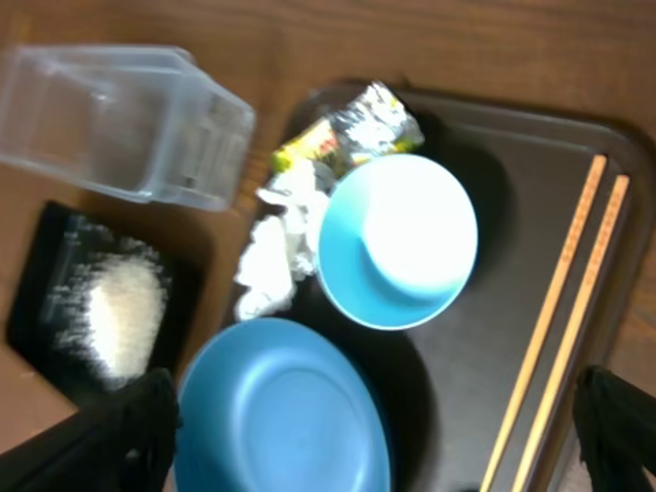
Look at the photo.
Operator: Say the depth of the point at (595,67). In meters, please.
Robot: It's roughly 0.287 m from the lens.
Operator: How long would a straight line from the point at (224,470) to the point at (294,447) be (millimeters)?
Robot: Roughly 72 mm.
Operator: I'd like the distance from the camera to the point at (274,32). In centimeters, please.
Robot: Approximately 46.2 cm.
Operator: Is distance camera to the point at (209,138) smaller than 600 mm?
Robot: Yes.
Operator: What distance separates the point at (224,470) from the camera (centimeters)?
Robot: 39.5 cm or so.
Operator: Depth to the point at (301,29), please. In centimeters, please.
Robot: Maybe 44.1 cm.
